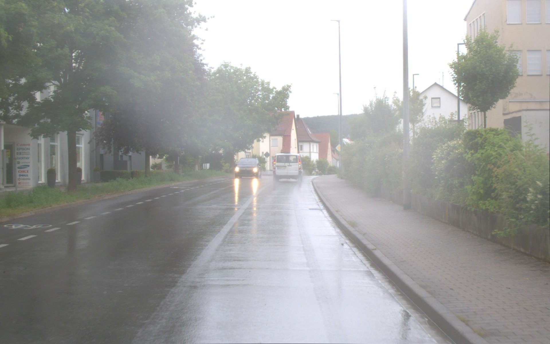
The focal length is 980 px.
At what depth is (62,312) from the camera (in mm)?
9586

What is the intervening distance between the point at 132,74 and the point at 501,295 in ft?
81.8

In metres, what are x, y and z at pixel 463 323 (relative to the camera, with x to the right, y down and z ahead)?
(1.67, 1.35, 8.61)

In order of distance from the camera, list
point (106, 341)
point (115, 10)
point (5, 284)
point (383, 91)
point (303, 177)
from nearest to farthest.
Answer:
point (106, 341)
point (5, 284)
point (115, 10)
point (303, 177)
point (383, 91)

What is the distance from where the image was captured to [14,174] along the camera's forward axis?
45.4m

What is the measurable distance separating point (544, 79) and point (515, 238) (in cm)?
5232

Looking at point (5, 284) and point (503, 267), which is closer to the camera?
point (5, 284)

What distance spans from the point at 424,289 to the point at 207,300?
2.37 metres

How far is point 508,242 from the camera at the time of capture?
1517 centimetres

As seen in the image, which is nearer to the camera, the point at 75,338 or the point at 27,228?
the point at 75,338

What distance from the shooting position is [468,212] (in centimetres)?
1837

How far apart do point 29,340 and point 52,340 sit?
19cm

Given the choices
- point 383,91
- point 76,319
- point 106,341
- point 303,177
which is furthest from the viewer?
point 383,91

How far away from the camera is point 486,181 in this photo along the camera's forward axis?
15.8m

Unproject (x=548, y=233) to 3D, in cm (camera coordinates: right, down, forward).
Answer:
(358, 83, 1276)

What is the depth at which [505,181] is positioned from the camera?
51.7 feet

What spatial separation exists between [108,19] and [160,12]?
4.48 meters

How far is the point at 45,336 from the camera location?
27.1 feet

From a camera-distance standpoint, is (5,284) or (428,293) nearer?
(428,293)

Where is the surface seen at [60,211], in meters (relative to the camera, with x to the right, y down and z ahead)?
(-5.79, 1.16, 26.64)

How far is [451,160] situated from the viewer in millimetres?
20054

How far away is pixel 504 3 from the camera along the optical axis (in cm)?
6462

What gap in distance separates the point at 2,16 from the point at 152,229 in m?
35.0
